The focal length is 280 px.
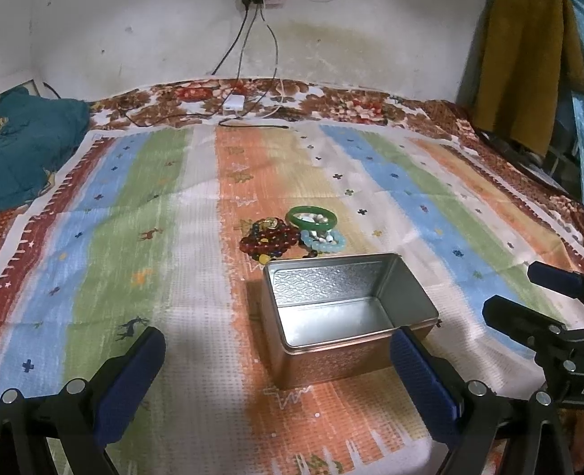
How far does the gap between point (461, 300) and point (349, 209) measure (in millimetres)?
231

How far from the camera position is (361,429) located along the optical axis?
179 millimetres

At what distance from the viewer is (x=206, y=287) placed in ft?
0.945

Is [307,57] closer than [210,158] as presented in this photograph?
No

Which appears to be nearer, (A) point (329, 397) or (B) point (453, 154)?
(A) point (329, 397)

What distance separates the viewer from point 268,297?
22.2 centimetres

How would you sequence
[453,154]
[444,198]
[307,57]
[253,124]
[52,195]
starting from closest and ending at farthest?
1. [52,195]
2. [444,198]
3. [253,124]
4. [453,154]
5. [307,57]

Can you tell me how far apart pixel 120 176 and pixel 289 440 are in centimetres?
53.5

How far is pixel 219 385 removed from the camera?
20.2 cm

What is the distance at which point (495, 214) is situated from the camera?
542 mm

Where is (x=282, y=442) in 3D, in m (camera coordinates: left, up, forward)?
(0.006, -0.155, 0.169)

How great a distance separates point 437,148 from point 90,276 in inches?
41.28

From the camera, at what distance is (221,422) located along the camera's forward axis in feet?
0.576

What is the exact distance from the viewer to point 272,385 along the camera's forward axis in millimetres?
214

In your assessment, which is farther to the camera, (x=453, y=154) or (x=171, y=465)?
(x=453, y=154)

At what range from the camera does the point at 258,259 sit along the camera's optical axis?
1.102 ft

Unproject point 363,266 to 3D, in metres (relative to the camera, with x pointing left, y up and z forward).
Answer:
(-0.072, -0.028, 0.272)

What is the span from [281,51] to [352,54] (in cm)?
30.7

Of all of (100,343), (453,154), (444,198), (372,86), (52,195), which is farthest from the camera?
(372,86)

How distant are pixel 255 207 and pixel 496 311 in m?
0.362

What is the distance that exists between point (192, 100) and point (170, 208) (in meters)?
0.659

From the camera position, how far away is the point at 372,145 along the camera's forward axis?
0.738m

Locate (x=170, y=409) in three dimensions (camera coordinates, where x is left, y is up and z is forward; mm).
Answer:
(96, -137, 174)
